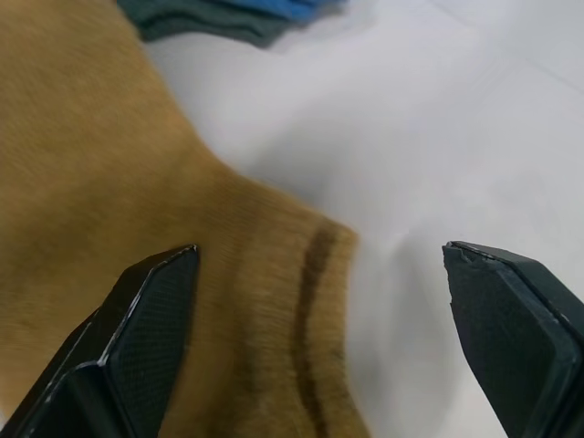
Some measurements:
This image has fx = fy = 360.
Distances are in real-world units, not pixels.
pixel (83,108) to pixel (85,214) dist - 33 millimetres
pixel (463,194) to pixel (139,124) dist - 128 millimetres
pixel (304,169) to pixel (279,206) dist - 27 millimetres
